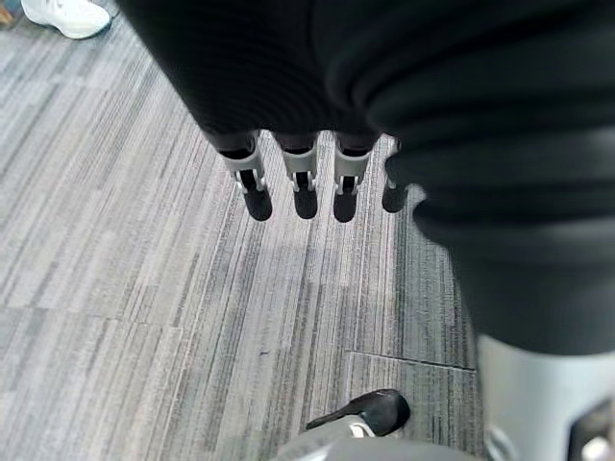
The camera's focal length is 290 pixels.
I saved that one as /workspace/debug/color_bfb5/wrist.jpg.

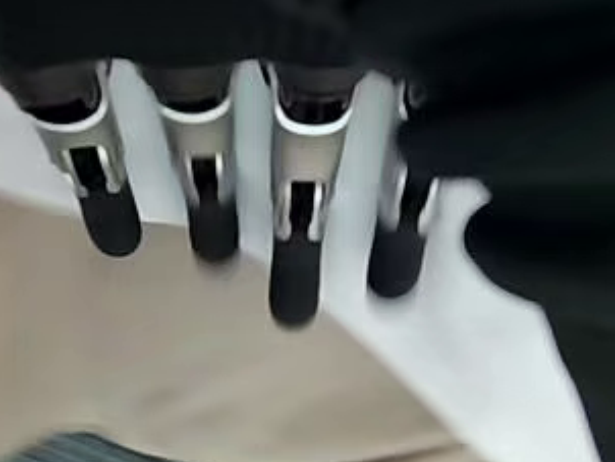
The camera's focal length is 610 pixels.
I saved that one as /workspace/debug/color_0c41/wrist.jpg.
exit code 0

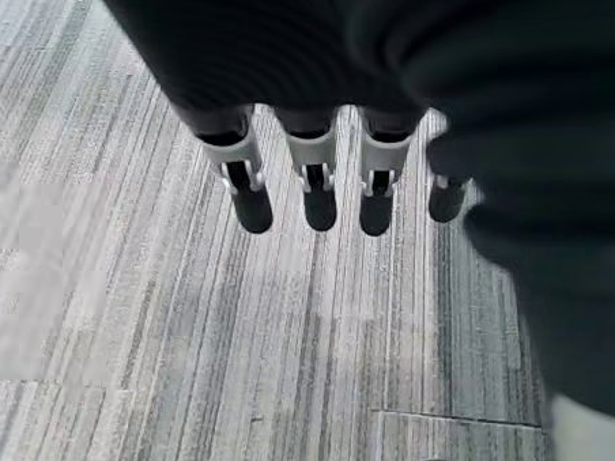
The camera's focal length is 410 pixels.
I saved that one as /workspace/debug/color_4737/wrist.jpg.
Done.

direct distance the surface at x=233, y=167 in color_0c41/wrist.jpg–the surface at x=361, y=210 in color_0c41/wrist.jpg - 0.03m.
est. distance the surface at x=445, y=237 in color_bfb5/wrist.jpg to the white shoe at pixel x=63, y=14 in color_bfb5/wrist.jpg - 1.14m.
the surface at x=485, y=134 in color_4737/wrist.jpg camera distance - 0.06m.
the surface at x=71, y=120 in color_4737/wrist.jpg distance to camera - 0.69m.
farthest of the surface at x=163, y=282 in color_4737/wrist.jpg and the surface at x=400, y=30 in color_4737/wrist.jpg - The surface at x=163, y=282 in color_4737/wrist.jpg.
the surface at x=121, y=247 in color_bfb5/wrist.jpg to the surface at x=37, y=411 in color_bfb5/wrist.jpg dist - 0.30m.
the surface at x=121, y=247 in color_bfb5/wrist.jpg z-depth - 0.58m.
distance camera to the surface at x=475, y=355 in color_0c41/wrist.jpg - 0.17m.
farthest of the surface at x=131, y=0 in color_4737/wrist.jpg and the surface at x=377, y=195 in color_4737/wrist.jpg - The surface at x=377, y=195 in color_4737/wrist.jpg.
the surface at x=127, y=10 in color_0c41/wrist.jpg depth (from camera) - 0.08m.
